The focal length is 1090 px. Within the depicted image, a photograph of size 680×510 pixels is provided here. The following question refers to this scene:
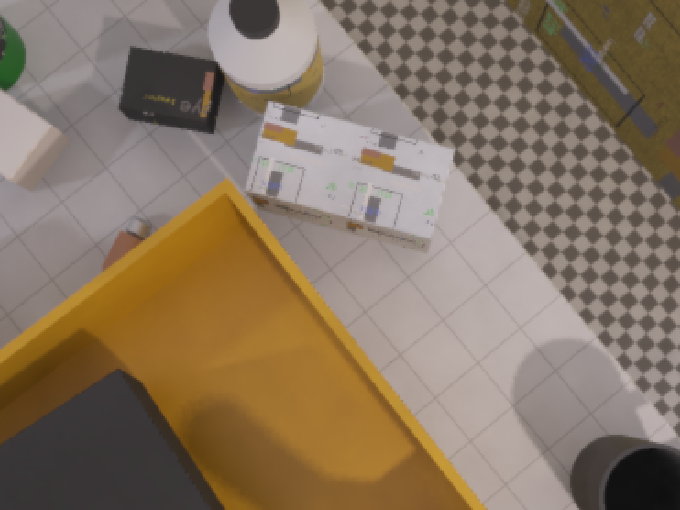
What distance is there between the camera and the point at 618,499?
0.760m

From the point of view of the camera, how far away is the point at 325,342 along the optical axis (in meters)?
0.784

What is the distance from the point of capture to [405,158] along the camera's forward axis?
71.8 cm

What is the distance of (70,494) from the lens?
2.214 ft

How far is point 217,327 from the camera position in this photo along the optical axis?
0.789 metres

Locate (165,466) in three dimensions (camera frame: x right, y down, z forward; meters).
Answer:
(-0.107, 0.131, 0.678)

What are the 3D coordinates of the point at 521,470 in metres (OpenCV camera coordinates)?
(0.130, 0.155, 0.770)

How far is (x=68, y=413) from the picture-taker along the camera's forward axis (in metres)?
0.686

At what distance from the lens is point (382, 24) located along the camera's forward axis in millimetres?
1577

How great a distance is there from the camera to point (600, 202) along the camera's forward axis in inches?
60.35

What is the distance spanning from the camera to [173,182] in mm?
806

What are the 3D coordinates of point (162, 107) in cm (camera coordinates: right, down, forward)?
(-12.3, -10.3, 77.7)
